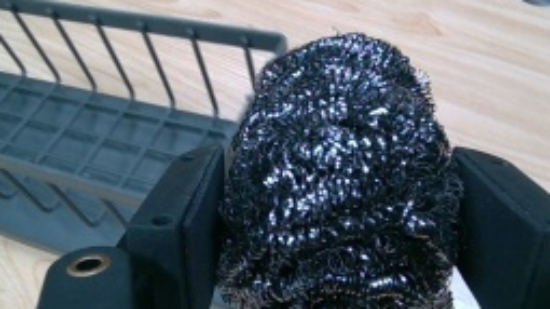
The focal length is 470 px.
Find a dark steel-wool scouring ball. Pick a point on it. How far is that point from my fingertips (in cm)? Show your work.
Where the fingertips would meet: at (336, 193), depth ≈ 11.2 cm
Dark steel-wool scouring ball: at (341, 193), depth ≈ 7.5 cm
Ahead = object depth - fingertip depth = 7.5 - 11.2 = -3.7 cm
Right of the fingertips ≈ -0.2 cm
Down from the fingertips ≈ -0.2 cm
Straight-line distance = sqrt(ahead^2 + right^2 + down^2) = sqrt((-3.7)^2 + (-0.2)^2 + (-0.2)^2) = 3.7 cm
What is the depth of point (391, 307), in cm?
7.6
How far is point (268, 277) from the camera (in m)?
0.08
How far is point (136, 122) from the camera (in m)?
0.27
